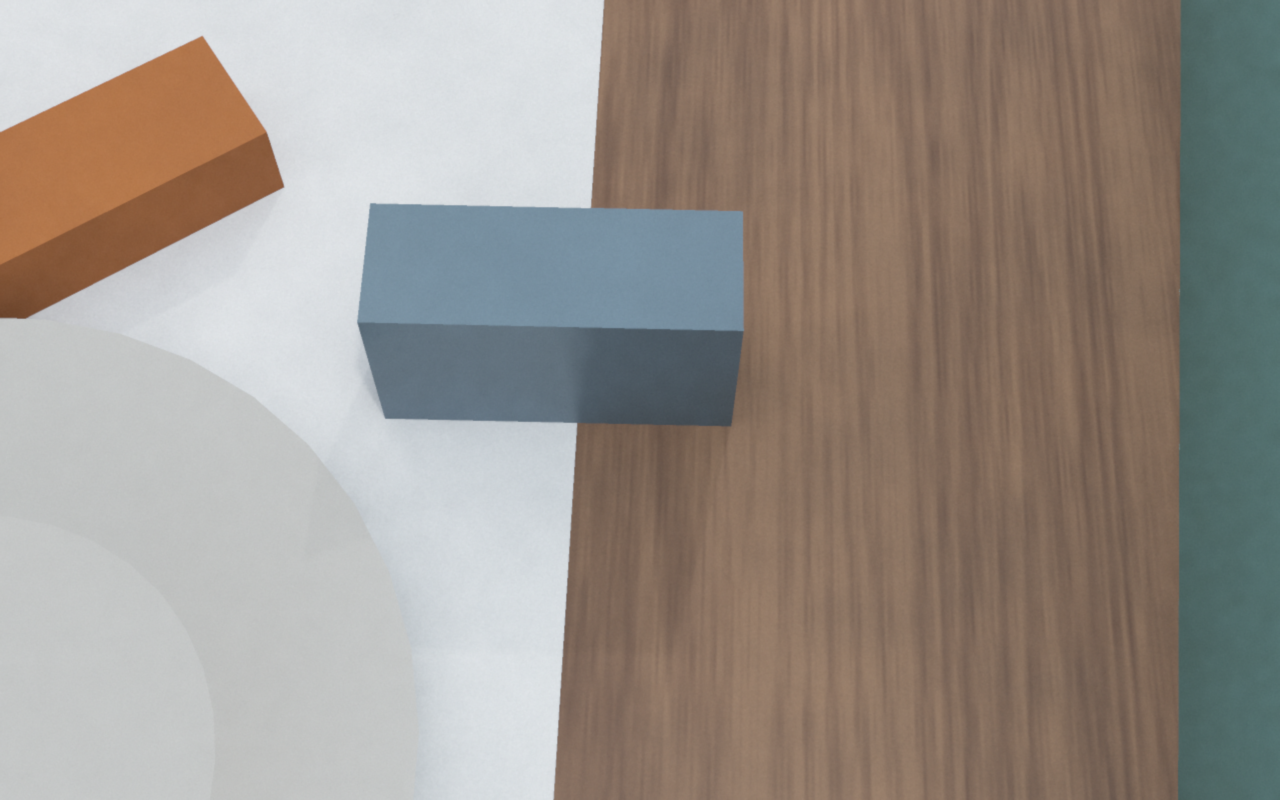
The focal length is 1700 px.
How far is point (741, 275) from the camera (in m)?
0.39
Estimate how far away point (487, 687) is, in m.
0.40
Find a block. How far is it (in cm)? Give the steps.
Pixel: (553, 313)
Edge pixels: (358, 310), (743, 319)
Apparent size = sqrt((743 - 358)**2 + (319 - 310)**2) = 385 px
Physical size ~ 8.7 cm
Depth = focal length * physical size / apparent size = 1700 * 8.7 / 385 = 38.4 cm
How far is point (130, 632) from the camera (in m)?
0.40
